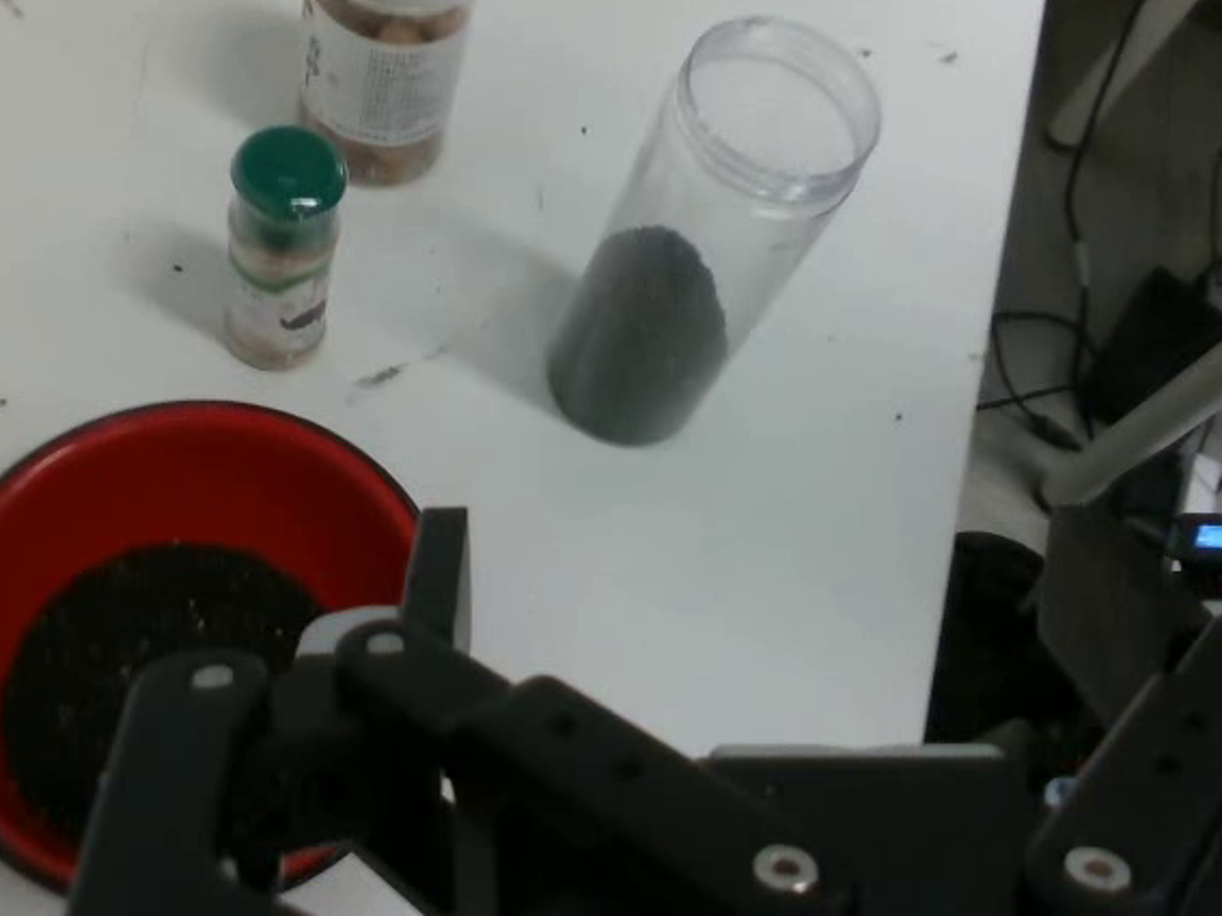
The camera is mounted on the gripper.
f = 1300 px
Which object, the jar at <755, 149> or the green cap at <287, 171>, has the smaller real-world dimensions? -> The green cap.
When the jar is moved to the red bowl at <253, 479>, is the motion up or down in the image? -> Down.
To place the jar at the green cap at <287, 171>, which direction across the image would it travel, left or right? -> Left.
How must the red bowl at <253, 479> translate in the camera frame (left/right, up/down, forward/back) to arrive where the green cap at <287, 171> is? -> 0.015 meters to the right, 0.101 meters up and 0.014 meters back.
